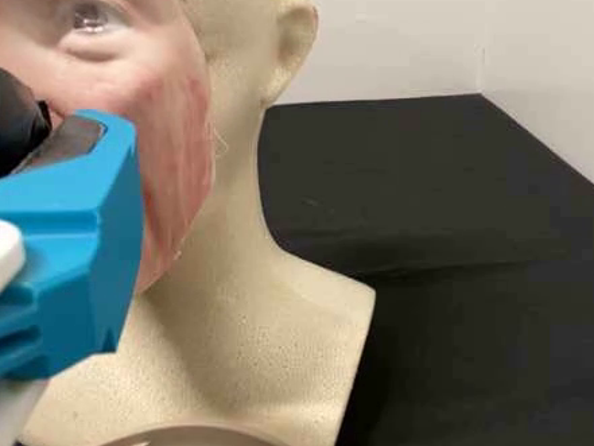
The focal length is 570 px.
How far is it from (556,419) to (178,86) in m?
0.298

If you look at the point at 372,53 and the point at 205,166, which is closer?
the point at 205,166

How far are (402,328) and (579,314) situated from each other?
0.137 m

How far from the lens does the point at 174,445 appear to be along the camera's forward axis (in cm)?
30.6

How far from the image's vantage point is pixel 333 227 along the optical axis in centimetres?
60.0

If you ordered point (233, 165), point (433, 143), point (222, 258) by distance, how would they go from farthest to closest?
point (433, 143) > point (222, 258) > point (233, 165)

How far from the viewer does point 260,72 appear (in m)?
0.276

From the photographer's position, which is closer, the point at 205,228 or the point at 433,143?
the point at 205,228

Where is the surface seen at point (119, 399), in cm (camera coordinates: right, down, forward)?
(-10.2, 10.2, 33.8)

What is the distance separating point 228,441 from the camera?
301 mm

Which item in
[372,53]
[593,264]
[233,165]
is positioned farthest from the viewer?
[372,53]

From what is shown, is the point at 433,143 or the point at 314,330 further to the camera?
the point at 433,143

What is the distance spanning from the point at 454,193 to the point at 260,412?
40.5 centimetres

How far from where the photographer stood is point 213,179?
0.285 meters

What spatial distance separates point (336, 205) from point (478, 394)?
309 mm

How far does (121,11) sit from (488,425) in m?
0.304

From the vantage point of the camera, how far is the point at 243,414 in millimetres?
323

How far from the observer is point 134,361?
340 millimetres

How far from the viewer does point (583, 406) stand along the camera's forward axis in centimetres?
36.0

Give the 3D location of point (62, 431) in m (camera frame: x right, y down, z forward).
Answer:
(-0.135, 0.121, 0.343)

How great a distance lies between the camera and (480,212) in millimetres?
602

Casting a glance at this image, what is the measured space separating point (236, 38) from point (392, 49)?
782 millimetres

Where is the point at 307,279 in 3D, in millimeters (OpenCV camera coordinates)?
(7, 36, 368)
